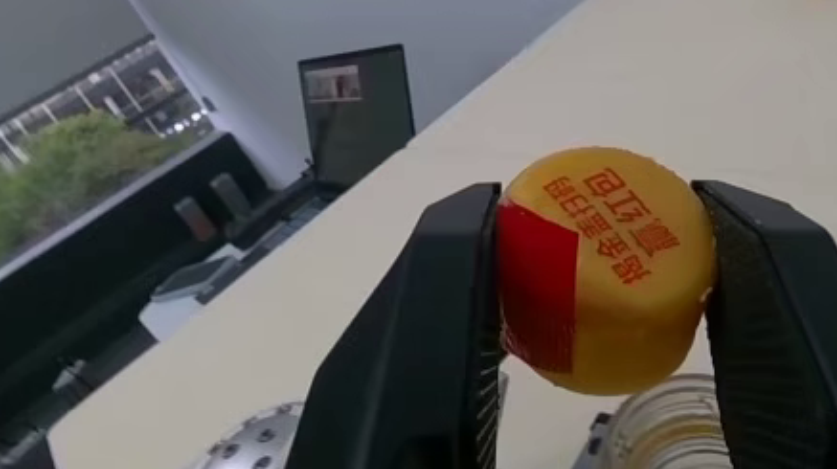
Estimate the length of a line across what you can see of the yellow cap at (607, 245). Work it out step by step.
True span ≈ 2.9 cm
Opposite edges: (607, 148), (607, 395)
Span in the image = 395 - 148 = 247 px
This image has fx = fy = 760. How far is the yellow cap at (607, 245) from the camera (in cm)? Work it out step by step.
Distance from the camera = focal length × true span / span in the image = 760 × 2.9 / 247 = 8.9 cm
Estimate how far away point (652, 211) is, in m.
0.088
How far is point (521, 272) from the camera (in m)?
0.086
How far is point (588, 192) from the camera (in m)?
0.089
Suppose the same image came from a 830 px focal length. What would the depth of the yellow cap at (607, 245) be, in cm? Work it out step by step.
Distance from the camera = focal length × true span / span in the image = 830 × 2.9 / 247 = 9.7 cm
